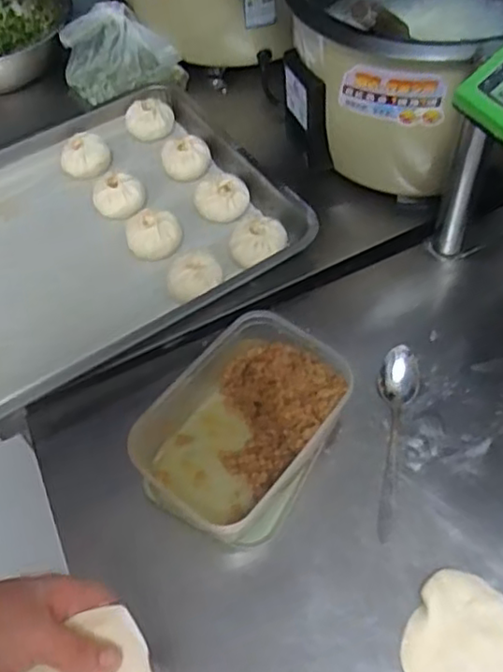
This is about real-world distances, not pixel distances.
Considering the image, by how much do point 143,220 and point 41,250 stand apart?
0.152 m

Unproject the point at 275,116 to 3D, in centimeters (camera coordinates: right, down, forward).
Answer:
(3.7, -34.5, 101.4)

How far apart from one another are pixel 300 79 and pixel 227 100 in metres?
0.286

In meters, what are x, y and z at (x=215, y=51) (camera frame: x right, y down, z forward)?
(-0.055, -0.432, 0.968)

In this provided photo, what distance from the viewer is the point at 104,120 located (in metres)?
0.910

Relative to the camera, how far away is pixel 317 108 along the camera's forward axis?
0.763 metres

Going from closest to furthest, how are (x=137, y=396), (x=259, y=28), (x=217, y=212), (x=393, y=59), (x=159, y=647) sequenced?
1. (x=159, y=647)
2. (x=393, y=59)
3. (x=137, y=396)
4. (x=217, y=212)
5. (x=259, y=28)

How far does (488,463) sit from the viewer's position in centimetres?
63.7

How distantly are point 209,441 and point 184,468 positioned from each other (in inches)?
1.39

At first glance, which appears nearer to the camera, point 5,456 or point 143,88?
point 143,88

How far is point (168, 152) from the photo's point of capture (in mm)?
865

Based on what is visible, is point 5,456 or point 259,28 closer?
point 259,28

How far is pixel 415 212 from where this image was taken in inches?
32.46

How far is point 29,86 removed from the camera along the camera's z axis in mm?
1021

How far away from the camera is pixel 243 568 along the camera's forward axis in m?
0.599

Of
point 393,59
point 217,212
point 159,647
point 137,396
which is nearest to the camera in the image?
point 159,647

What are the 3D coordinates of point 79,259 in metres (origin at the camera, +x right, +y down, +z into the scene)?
(-0.217, -0.097, 0.822)

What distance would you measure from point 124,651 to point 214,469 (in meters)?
0.216

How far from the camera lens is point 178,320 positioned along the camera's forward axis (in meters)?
0.722

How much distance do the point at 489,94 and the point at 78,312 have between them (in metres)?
0.500

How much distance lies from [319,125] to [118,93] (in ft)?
1.109

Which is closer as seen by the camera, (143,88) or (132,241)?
(132,241)

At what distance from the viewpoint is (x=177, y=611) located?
1.906 feet
